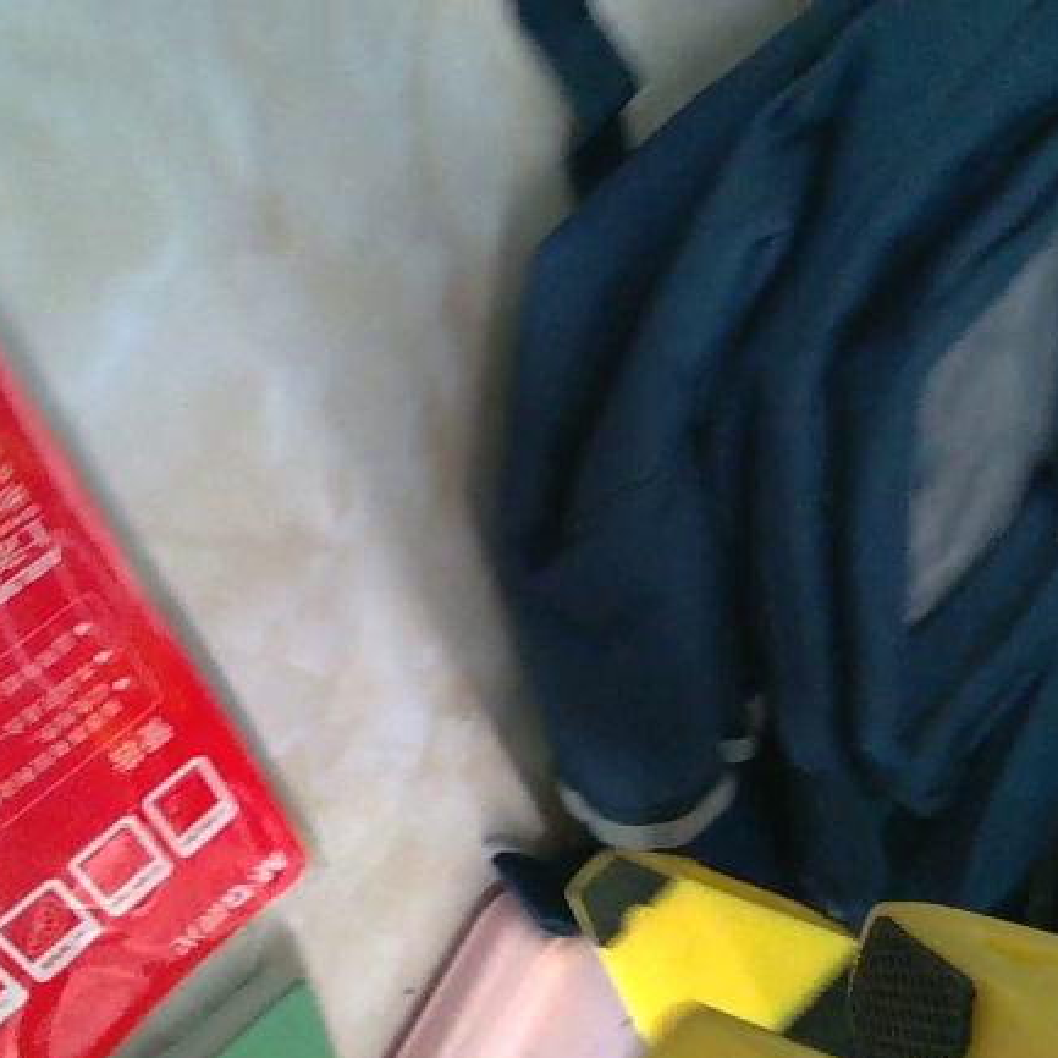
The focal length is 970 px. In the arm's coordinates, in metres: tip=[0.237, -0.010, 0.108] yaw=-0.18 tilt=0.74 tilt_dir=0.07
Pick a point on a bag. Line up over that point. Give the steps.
Bag: pixel (844, 441)
Going straight down, the gripper lands at: (37, 688)
Offset right in the picture ~ 0.137 m
Offset up in the picture ~ 0.035 m
Picture right, in the arm's axes = (cos(yaw), sin(yaw)) = (cos(-0.18), sin(-0.18)) = (0.984, -0.179)
Picture up, in the arm's axes = (-sin(yaw), cos(yaw)) = (0.179, 0.984)
Move = offset right * picture right + offset up * picture up = 0.137 * (0.984, -0.179) + 0.035 * (0.179, 0.984) = (0.141, 0.010) m
Target = tip + move = (0.237, -0.010) + (0.141, 0.010) = (0.378, 0.000) m
Length of the move = sqrt(0.141**2 + 0.010**2) = 0.141 m
Already lined up (within 0.02 m)? 0.141 >= 0.02, so no
